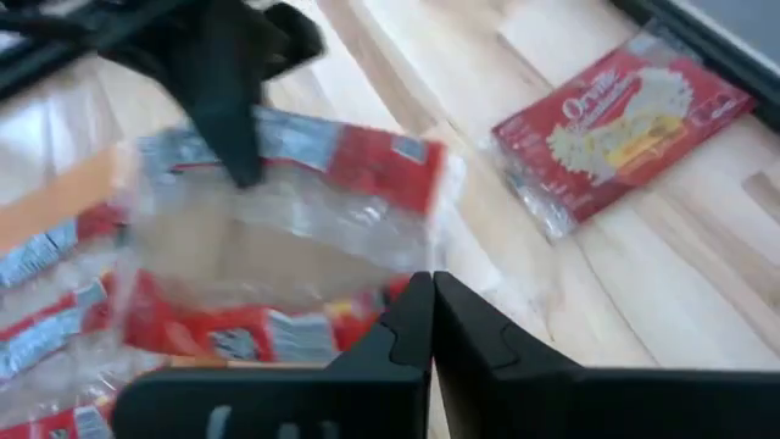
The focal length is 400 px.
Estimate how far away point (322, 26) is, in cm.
45.9
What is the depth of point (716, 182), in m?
0.286
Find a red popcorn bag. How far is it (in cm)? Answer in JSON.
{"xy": [589, 144], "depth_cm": 31.3}
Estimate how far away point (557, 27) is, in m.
0.379
